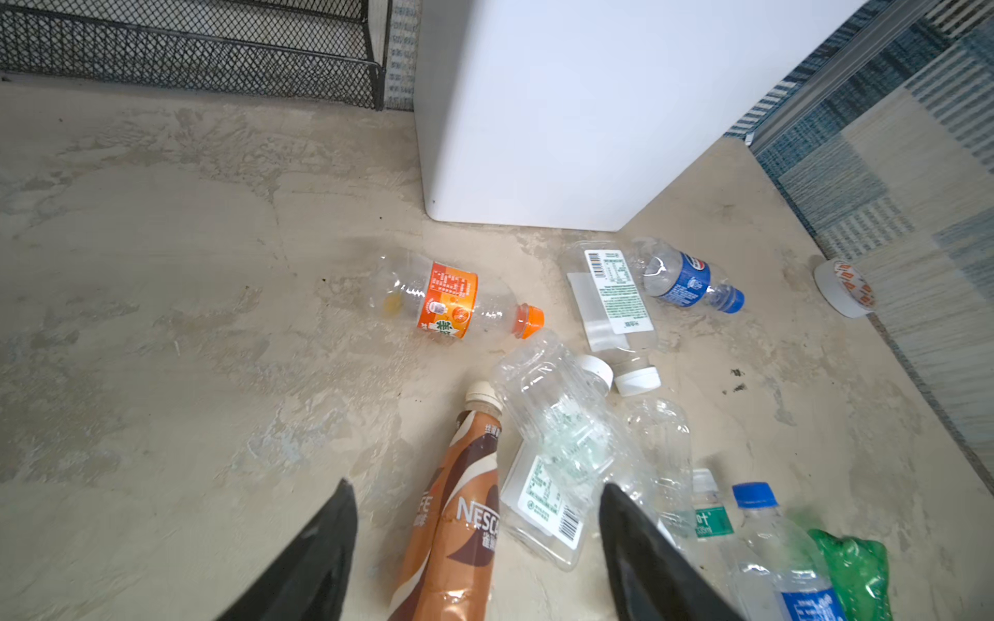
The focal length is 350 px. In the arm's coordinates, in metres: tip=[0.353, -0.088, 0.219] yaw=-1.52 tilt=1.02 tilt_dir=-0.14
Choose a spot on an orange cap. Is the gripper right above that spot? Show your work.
Orange cap: at (529, 320)
Going straight down, the gripper lands at: (396, 513)
Error right in the picture ≈ 0.098 m
Error up in the picture ≈ 0.141 m
Picture right, in the arm's axes = (cos(yaw), sin(yaw)) = (cos(-1.52), sin(-1.52)) = (0.051, -0.999)
Picture up, in the arm's axes = (-sin(yaw), cos(yaw)) = (0.999, 0.051)
Move = error right · picture right + error up · picture up = 0.098 · (0.051, -0.999) + 0.141 · (0.999, 0.051) = (0.146, -0.091) m
Target = tip + move = (0.353, -0.088) + (0.146, -0.091) = (0.499, -0.179) m
Length of the move = √(0.146² + (-0.091)²) = 0.172 m
Lined up (within 0.02 m)? 0.172 ≥ 0.02, so no
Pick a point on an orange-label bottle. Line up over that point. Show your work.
Orange-label bottle: at (453, 285)
Going straight down, the gripper lands at: (396, 513)
Error right in the picture ≈ 0.023 m
Error up in the picture ≈ 0.152 m
Picture right, in the arm's axes = (cos(yaw), sin(yaw)) = (cos(-1.52), sin(-1.52)) = (0.051, -0.999)
Picture up, in the arm's axes = (-sin(yaw), cos(yaw)) = (0.999, 0.051)
Move = error right · picture right + error up · picture up = 0.023 · (0.051, -0.999) + 0.152 · (0.999, 0.051) = (0.153, -0.015) m
Target = tip + move = (0.353, -0.088) + (0.153, -0.015) = (0.506, -0.103) m
Length of the move = √(0.153² + (-0.015)²) = 0.154 m
Lined up before the move (within 0.02 m)? 0.154 ≥ 0.02, so no
